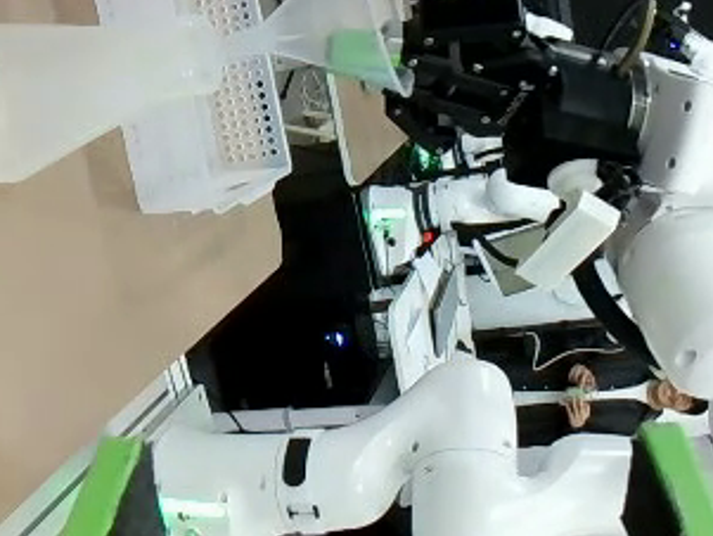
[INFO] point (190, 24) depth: 18.4in
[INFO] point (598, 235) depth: 17.1in
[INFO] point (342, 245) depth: 77.3in
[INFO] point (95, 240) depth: 25.2in
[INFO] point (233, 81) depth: 34.2in
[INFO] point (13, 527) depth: 27.0in
